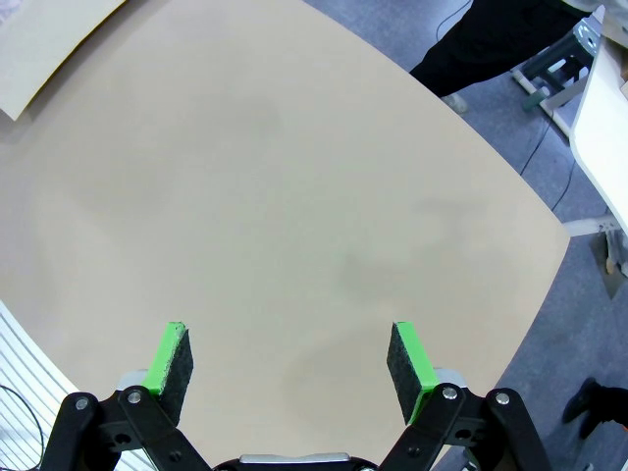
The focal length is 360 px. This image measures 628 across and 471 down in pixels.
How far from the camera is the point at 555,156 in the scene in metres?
1.503

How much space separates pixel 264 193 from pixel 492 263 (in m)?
0.309

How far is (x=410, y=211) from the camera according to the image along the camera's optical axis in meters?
0.426

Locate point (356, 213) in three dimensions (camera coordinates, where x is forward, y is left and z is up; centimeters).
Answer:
(41.6, -5.0, 3.4)

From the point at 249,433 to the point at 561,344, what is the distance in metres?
1.716

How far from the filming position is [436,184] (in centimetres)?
43.5

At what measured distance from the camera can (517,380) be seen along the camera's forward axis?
1381 mm

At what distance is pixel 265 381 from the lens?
1.259ft

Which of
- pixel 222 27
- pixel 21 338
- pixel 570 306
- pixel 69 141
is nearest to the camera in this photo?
pixel 69 141

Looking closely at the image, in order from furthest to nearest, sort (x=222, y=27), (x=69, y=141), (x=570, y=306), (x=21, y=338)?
(x=570, y=306) → (x=21, y=338) → (x=222, y=27) → (x=69, y=141)

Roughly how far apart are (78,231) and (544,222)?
25.23 inches

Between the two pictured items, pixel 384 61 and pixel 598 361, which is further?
pixel 598 361

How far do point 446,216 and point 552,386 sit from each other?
5.285ft

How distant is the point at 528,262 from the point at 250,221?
0.386 meters

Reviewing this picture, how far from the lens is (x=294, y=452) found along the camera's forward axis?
1.246 ft

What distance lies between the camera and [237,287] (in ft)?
1.277

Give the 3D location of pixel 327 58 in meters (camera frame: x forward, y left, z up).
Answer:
(0.430, -0.017, 0.245)

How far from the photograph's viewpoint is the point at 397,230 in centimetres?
42.1

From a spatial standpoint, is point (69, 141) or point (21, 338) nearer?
point (69, 141)

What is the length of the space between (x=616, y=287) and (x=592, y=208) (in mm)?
518

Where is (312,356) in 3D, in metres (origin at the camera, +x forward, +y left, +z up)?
(0.394, 0.002, -0.131)

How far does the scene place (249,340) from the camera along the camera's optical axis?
386 millimetres

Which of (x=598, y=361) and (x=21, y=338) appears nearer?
(x=21, y=338)
